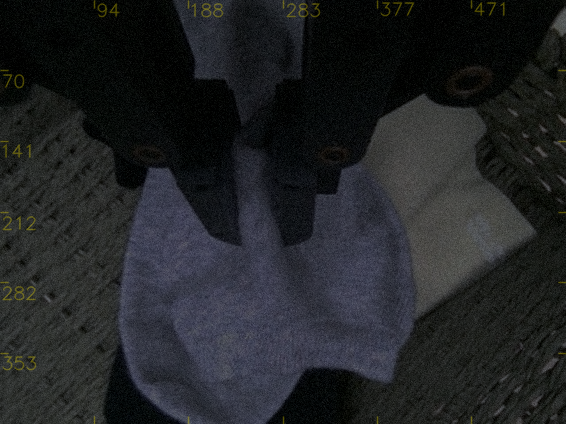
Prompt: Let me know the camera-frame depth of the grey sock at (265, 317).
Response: 0.113 m.

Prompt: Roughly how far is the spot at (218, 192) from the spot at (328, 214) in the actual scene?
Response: 0.051 m.

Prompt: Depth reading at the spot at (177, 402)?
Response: 0.108 m.

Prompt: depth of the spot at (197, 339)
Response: 0.116 m.

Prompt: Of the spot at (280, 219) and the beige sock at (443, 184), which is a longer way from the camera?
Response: The beige sock at (443, 184).

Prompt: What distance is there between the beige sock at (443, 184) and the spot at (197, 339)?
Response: 0.102 m.

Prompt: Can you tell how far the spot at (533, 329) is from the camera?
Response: 0.161 m.

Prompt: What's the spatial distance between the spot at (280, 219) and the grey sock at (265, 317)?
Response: 0.032 m.

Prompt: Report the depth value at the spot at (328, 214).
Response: 0.127 m.

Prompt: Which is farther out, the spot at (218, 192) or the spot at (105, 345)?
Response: The spot at (105, 345).

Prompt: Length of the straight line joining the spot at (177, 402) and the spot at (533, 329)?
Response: 0.146 m.

